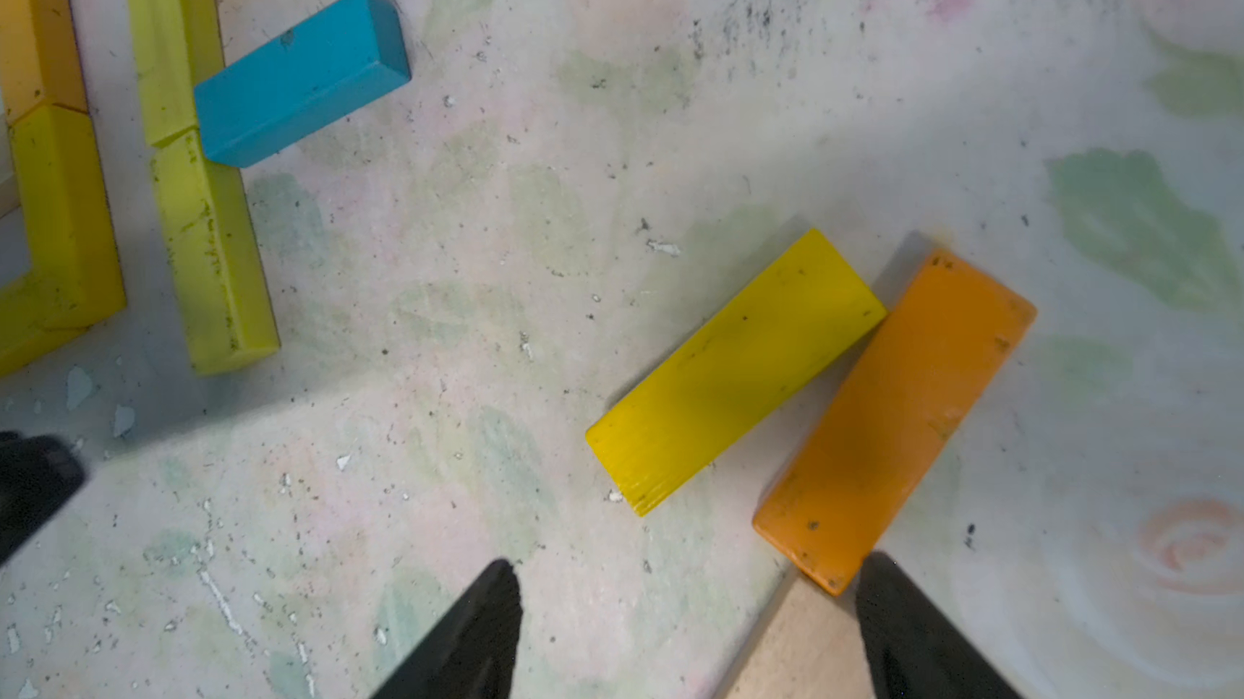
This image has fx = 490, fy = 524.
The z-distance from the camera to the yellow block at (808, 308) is 136 mm.
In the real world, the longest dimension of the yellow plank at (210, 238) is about 94 mm.
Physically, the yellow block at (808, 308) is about 90 mm in length.
